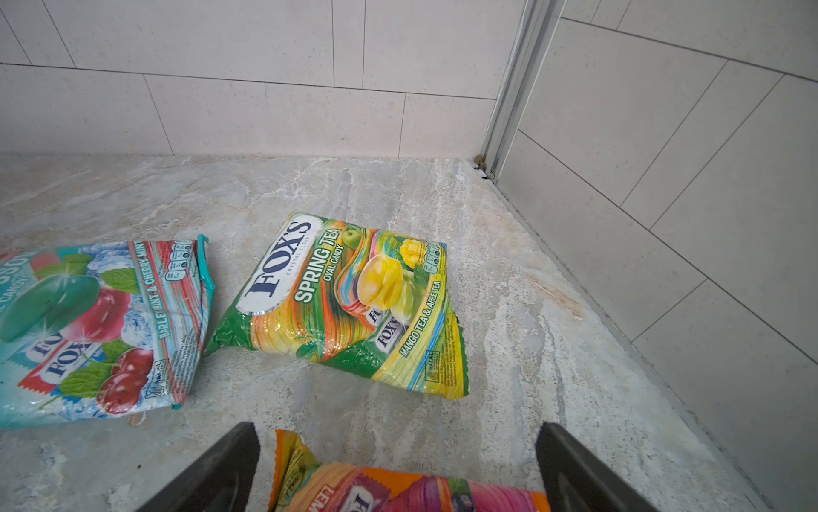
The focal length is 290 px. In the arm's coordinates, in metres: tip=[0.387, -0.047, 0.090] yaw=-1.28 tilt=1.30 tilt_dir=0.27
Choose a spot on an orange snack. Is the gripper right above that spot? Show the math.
Orange snack: pixel (398, 488)
Spot straight below the gripper: (379, 488)
Gap right in the picture ≈ 0.009 m
Gap up in the picture ≈ 0.000 m
Picture right, in the arm's axes = (cos(yaw), sin(yaw)) = (cos(-1.28), sin(-1.28)) = (0.287, -0.958)
Picture up, in the arm's axes = (-sin(yaw), cos(yaw)) = (0.958, 0.287)
Move = gap right × picture right + gap up × picture up = 0.009 × (0.287, -0.958) + 0.000 × (0.958, 0.287) = (0.003, -0.009) m
Goal = tip + move = (0.387, -0.047) + (0.003, -0.009) = (0.390, -0.056) m
Distance to move = √(0.003² + (-0.009)²) = 0.009 m
Lined up (within 0.02 m)? 0.009 < 0.02, so yes
